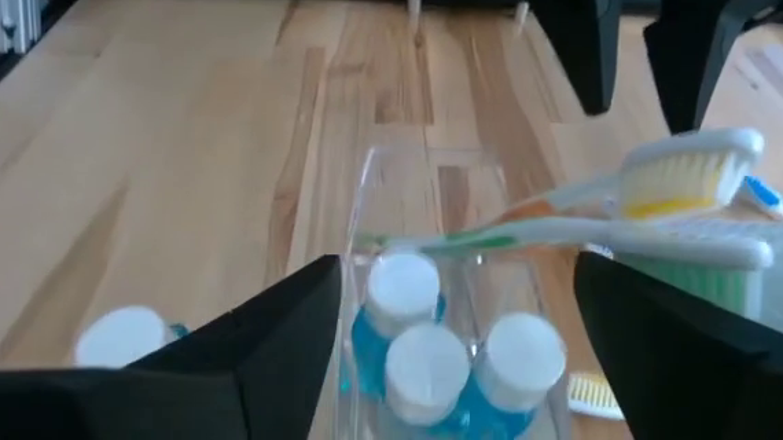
In this photo, with respect to the white cap at <429, 363>, does the small blue white-capped tube at <758, 194> appear left or right?

right

If the gripper were moved 0.14 meters forward, would its fingertips pass beyond the small blue white-capped tube at <758, 194>? True or false?

False

To reach the white cap at <429, 363>, which is stationary, would the small blue white-capped tube at <758, 194> move closer to the camera or farther from the camera?

closer

Considering only the vertical axis of the image, is the white cap at <429, 363> down or up from the small blue white-capped tube at <758, 194>?

down

